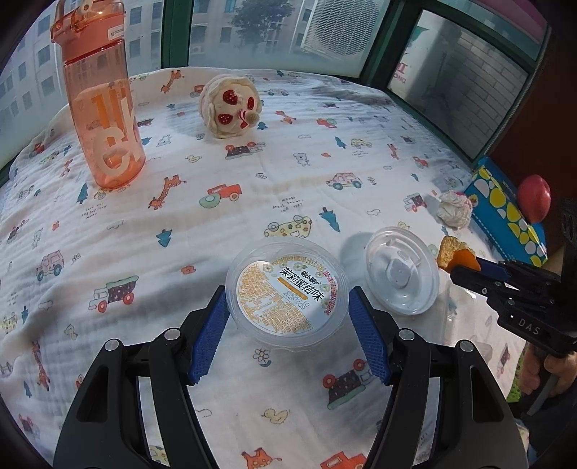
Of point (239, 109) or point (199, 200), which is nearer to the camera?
point (199, 200)

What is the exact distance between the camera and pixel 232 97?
0.748ft

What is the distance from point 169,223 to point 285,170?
14.9 centimetres

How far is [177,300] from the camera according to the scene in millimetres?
155

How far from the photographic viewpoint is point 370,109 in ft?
1.557

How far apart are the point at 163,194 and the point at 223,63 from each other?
370 millimetres

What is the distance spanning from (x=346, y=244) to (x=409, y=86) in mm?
926

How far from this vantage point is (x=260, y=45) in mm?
373

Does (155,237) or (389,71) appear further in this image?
(389,71)

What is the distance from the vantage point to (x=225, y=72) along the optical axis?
0.355m

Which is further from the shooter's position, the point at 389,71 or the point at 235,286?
the point at 389,71

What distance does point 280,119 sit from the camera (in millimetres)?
336

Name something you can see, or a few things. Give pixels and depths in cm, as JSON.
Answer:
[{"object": "printed label", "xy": [286, 292], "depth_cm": 12.1}]

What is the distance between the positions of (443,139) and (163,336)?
76.0 cm

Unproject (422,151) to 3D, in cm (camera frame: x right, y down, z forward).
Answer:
(29.4, -18.2, 40.9)

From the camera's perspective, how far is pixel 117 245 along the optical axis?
0.537 ft

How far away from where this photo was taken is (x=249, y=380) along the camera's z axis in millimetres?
135

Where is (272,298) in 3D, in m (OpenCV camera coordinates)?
(-0.010, 0.035, 0.117)
